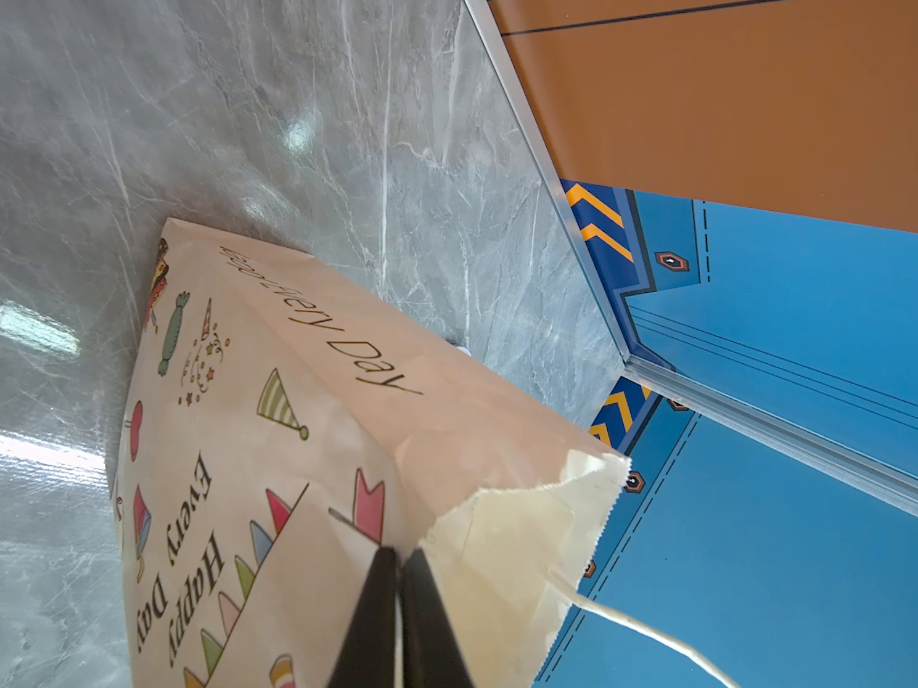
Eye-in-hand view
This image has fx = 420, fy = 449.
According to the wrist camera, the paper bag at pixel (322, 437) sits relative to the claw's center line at 1.5 cm up.
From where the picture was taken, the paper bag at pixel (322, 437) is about 11.0 cm away.
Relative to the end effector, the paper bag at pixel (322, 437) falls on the left.
